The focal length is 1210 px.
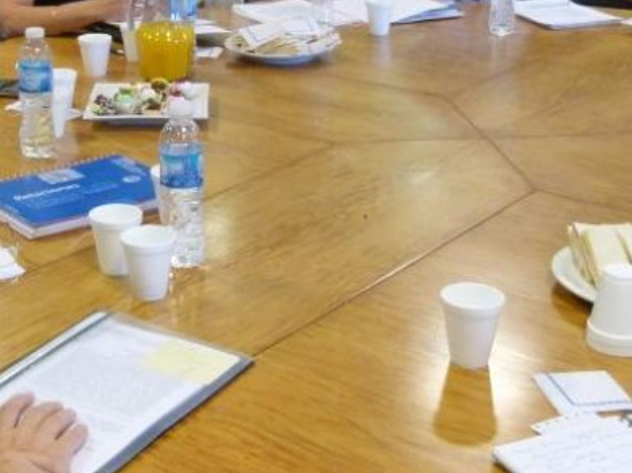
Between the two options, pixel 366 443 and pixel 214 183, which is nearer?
pixel 366 443

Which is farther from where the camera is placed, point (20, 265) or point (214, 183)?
point (214, 183)

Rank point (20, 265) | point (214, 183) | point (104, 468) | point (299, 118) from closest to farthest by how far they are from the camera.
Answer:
point (104, 468), point (20, 265), point (214, 183), point (299, 118)

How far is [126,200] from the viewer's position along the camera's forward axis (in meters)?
1.79

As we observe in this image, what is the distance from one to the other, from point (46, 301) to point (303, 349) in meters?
0.35

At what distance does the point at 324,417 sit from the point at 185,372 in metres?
0.17

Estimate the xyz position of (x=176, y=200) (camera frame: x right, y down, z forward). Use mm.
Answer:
(-192, -49, 1654)

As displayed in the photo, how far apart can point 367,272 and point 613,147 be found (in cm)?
71

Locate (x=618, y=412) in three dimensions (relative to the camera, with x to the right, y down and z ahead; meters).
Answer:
(0.31, 0.18, 1.30)

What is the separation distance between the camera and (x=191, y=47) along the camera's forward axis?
249cm

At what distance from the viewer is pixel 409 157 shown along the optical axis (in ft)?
6.79

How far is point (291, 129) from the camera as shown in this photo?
7.25 feet

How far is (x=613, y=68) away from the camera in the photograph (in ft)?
8.84

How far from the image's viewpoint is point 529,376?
1358 millimetres

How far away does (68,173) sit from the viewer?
1.87 m

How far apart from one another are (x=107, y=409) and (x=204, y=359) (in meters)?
0.14

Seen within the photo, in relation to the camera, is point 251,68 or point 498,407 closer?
point 498,407

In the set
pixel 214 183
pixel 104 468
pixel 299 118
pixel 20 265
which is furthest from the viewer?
pixel 299 118

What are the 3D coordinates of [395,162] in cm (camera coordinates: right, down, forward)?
(13, -12, 204)

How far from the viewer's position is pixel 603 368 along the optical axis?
4.54ft

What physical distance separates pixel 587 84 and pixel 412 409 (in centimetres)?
144

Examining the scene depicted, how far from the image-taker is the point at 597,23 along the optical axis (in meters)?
3.11

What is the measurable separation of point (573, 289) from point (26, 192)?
0.81 meters
